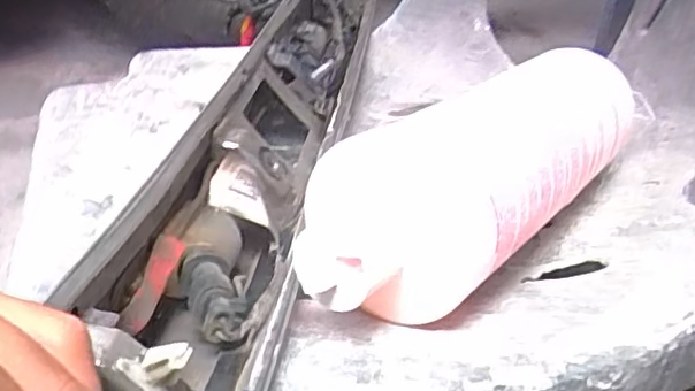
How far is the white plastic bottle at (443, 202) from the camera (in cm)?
30.9
